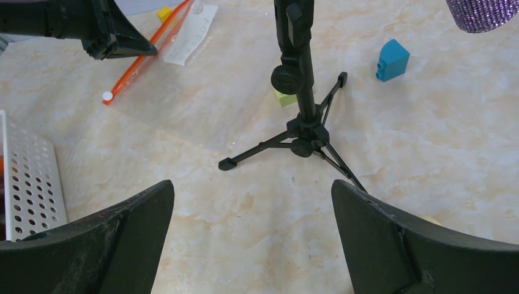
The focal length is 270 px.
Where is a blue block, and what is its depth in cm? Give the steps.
Location: (393, 58)
Opposite edges: (379, 57), (406, 65)
Size in the image = √((406 − 379)² + (65 − 57)²) = 28 px
Physical size ≈ 3.4 cm
Depth = focal length × physical size / size in the image = 270 × 3.4 / 28 = 32.8 cm
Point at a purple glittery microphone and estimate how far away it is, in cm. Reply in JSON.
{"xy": [480, 15], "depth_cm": 16.8}
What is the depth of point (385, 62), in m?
0.307
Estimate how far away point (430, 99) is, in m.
0.302
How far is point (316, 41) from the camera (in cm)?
39.2
